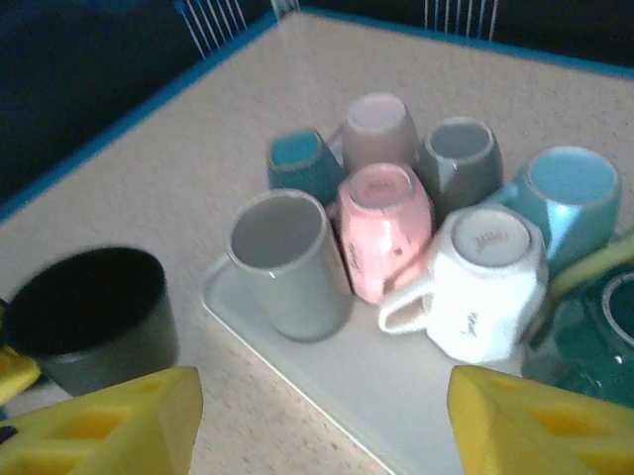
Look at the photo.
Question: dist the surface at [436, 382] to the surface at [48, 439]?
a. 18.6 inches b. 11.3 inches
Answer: b. 11.3 inches

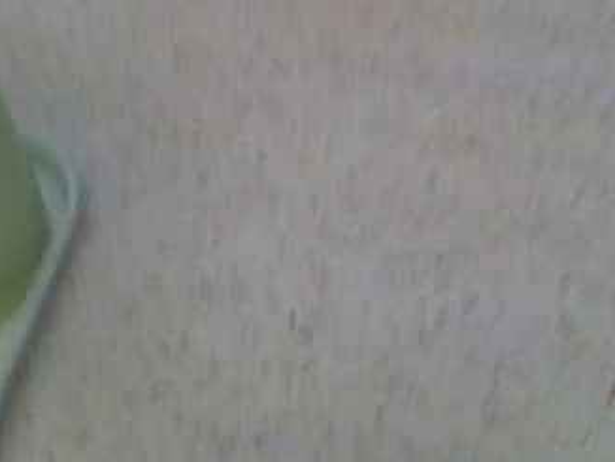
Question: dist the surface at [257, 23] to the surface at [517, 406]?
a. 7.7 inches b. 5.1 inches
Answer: a. 7.7 inches

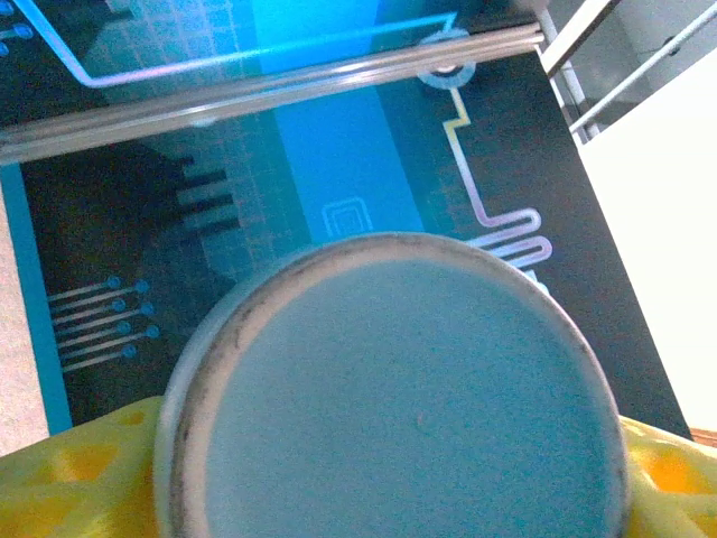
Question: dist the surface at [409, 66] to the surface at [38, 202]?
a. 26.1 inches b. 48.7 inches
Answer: a. 26.1 inches

